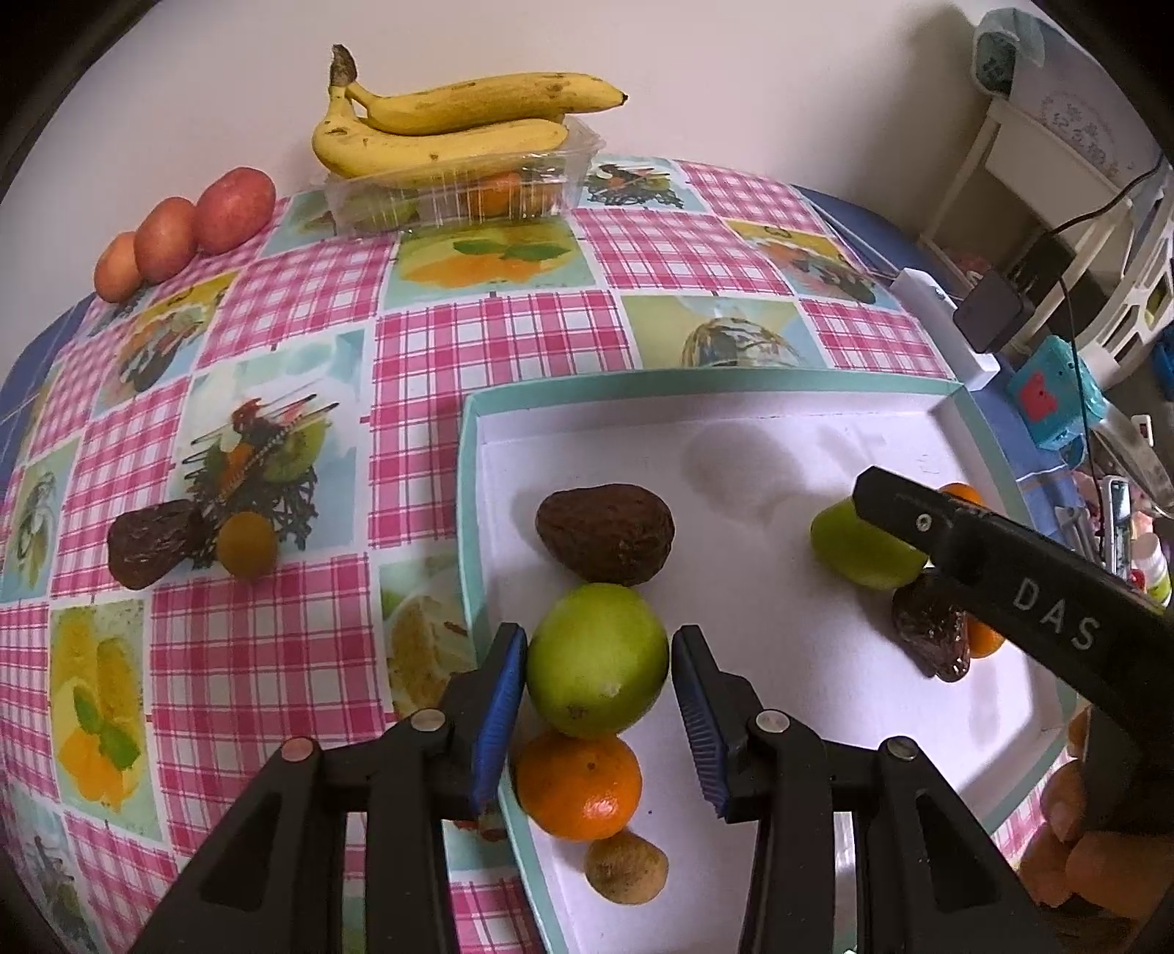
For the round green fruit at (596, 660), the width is 38 millimeters.
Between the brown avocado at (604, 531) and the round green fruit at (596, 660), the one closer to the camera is the round green fruit.
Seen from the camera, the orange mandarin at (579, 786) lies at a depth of 105 millimeters.
